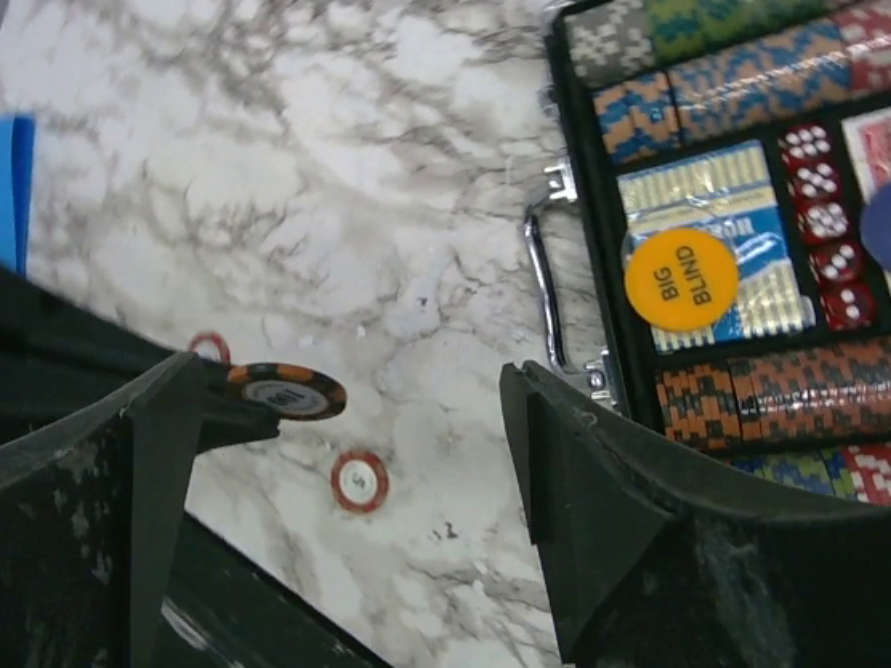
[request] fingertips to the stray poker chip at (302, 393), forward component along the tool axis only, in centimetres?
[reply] 2.4
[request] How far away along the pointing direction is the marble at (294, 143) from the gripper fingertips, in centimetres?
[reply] 28.4
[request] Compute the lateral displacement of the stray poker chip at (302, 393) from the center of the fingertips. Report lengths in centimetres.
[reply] left by 2.0
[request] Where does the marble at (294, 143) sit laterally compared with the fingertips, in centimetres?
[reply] left by 5.5
